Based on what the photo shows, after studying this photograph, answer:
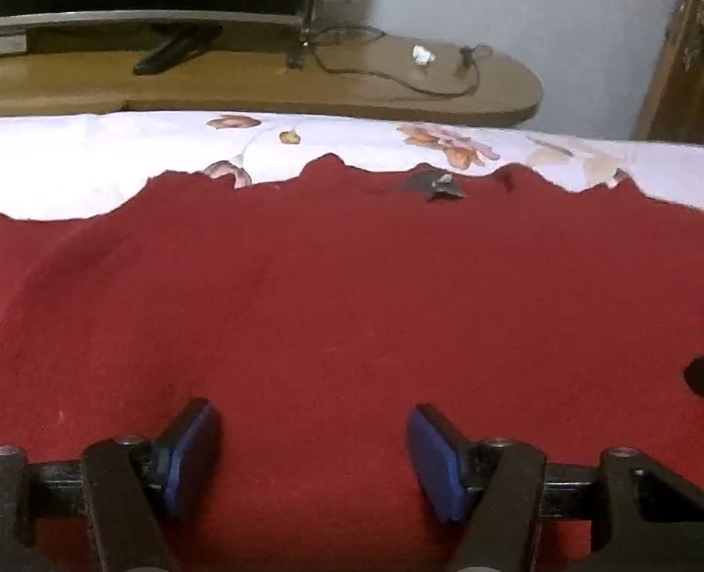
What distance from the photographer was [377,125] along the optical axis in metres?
0.380

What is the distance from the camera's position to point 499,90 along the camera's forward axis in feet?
2.863

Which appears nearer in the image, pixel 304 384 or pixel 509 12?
pixel 304 384

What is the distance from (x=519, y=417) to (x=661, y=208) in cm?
20.9

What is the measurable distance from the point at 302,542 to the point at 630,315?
6.08 inches

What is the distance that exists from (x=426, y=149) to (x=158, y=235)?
203mm

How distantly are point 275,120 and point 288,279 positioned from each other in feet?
0.694

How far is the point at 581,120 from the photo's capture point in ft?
4.334

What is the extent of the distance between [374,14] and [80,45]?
57.8 centimetres

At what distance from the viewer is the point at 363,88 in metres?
0.718

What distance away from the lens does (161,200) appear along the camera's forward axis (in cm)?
22.3

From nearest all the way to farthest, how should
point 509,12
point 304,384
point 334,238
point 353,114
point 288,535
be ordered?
point 288,535 < point 304,384 < point 334,238 < point 353,114 < point 509,12

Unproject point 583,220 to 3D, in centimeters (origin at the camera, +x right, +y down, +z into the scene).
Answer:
(11.4, -3.2, 26.3)

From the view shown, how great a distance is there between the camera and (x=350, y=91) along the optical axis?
0.701 m

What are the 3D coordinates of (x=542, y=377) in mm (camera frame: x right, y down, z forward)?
(57, 27, 163)

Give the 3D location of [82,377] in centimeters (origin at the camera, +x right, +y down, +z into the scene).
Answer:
(-7.1, 2.5, 13.8)

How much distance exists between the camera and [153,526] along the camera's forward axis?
0.235ft

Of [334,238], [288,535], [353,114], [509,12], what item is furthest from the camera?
[509,12]

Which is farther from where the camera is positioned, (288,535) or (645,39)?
(645,39)

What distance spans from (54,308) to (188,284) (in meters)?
0.044

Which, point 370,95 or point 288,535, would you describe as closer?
point 288,535

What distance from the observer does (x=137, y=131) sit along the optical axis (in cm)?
31.4

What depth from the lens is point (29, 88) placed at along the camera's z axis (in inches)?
22.22
